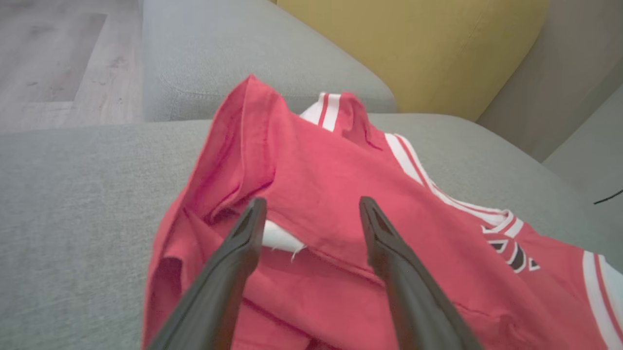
The distance between the lens and pixel (83, 145) is 18.6 centimeters.
Between pixel (374, 179) and pixel (573, 226), the one more in the foreground is pixel (374, 179).
The range from the camera to the small white label at (277, 237) is 12.8 centimeters.
